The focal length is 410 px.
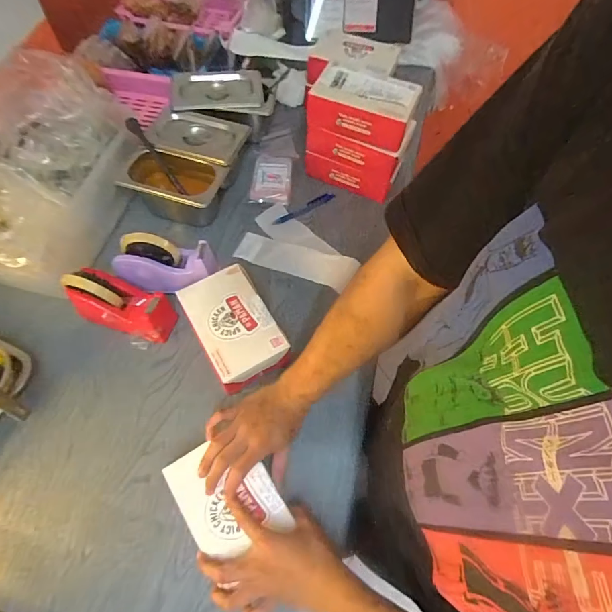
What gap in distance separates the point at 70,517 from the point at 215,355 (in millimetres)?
281

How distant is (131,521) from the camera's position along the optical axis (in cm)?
54.2

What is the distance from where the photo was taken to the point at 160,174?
76.2cm

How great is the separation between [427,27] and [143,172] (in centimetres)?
91.9

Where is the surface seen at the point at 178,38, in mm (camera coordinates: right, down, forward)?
(-317, -666, 1021)

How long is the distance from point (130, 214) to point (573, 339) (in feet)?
2.463

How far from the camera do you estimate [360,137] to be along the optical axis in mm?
728

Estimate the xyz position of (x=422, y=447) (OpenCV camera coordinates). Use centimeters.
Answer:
(9.3, 11.3, 32.7)

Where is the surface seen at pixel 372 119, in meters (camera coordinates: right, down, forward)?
(0.112, -0.316, 0.694)

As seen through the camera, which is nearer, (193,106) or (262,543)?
(262,543)

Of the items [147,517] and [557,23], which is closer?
[147,517]

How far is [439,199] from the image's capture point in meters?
0.348

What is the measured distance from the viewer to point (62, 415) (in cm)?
60.8

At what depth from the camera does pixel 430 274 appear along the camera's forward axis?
384 mm

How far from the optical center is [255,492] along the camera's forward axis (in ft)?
1.684

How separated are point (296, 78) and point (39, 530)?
0.972m

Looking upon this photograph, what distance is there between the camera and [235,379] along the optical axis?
583mm

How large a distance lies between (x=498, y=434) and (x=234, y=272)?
1.623 ft

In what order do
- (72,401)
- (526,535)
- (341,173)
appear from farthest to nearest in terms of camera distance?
1. (341,173)
2. (72,401)
3. (526,535)

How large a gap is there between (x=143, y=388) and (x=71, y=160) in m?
0.403

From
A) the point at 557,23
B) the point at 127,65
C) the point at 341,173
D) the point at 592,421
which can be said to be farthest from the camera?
the point at 557,23

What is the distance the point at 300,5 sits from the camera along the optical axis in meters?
1.070

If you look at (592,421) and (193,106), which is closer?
(592,421)
